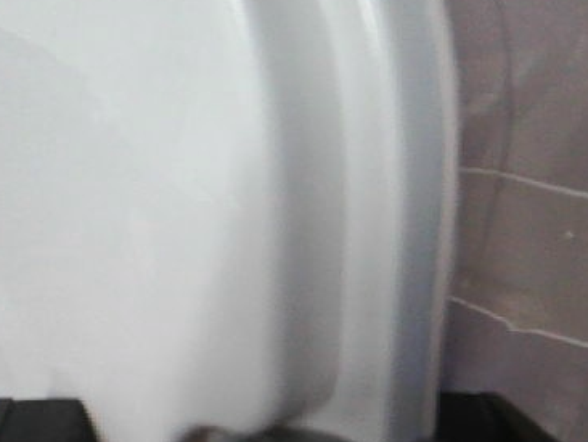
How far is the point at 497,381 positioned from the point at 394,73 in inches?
2.26

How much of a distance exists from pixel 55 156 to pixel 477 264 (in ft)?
0.195

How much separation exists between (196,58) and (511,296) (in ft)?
0.208

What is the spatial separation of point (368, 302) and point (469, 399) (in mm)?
28

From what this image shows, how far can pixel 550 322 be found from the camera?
0.407 feet

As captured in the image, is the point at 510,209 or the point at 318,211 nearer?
the point at 318,211

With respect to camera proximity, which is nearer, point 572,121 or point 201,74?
point 201,74

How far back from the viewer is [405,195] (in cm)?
7.9

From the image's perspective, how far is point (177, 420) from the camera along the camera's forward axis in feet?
0.308

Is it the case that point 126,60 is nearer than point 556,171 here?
Yes

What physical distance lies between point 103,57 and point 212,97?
0.017 metres

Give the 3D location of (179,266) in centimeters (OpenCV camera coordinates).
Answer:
(-1.3, 0.5, 8.9)

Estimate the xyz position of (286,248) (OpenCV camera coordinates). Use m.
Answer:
(-0.001, 0.003, 0.079)

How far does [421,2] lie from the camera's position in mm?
76

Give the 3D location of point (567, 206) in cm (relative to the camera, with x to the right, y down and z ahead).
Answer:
(4.1, -0.2, 12.3)

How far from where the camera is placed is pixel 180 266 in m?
0.089

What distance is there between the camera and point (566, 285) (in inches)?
4.90

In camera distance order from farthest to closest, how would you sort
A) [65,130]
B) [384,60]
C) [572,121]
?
[572,121]
[65,130]
[384,60]

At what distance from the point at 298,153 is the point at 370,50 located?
0.012 m

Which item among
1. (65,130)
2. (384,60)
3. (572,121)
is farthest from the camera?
(572,121)

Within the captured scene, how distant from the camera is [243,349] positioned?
0.279 ft

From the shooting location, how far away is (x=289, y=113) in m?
0.075

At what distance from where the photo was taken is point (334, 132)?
0.256 ft
